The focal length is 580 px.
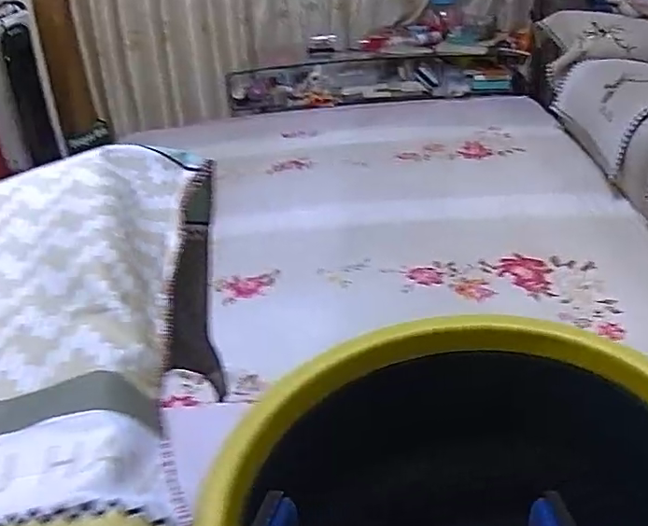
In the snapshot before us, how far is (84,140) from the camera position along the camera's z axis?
2.550m

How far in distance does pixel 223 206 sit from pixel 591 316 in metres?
1.029

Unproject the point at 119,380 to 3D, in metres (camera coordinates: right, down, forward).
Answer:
(-0.085, 0.045, 0.224)

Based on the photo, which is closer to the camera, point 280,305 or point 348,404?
point 348,404

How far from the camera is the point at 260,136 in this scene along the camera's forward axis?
7.005 feet

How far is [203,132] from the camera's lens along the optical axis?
2333mm

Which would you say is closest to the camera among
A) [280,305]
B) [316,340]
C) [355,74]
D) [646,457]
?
[646,457]

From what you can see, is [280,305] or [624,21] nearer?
[280,305]

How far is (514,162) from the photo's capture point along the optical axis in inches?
65.01

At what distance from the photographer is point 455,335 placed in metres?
0.283

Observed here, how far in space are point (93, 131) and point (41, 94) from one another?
1.614 ft

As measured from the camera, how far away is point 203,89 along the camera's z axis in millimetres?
2717

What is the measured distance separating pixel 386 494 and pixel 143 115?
109.77 inches

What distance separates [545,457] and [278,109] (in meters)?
2.301

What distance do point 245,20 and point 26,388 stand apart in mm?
2674

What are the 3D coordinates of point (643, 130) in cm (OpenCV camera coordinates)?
(76.6, -36.1, 124.0)

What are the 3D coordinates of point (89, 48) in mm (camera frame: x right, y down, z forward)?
(-1193, -1106, 2584)

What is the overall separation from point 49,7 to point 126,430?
277.7 centimetres

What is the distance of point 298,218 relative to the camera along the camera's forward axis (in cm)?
147.4

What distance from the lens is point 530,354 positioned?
27.5 centimetres

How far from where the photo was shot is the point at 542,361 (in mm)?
272

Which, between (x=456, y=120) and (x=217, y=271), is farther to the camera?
(x=456, y=120)

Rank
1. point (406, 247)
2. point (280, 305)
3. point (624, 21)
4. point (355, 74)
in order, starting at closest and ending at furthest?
point (280, 305) < point (406, 247) < point (624, 21) < point (355, 74)
